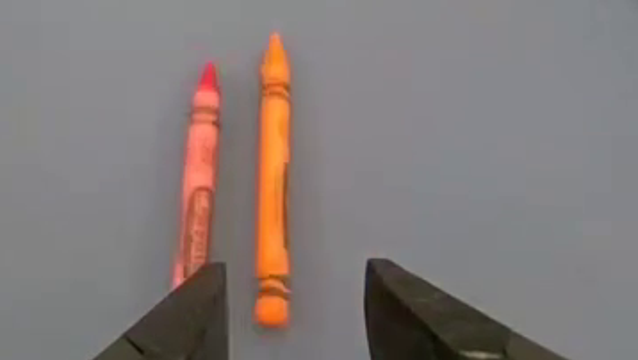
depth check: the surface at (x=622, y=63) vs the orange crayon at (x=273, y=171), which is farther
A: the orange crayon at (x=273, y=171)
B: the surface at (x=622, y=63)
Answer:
B
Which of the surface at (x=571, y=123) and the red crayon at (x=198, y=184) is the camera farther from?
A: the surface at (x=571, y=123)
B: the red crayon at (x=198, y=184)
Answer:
A
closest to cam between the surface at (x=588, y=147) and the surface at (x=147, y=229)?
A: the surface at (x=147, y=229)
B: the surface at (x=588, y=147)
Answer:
A
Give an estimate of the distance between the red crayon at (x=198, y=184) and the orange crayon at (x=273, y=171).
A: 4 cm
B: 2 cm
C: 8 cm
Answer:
B
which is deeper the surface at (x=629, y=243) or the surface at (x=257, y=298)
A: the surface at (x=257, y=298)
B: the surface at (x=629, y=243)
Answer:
B
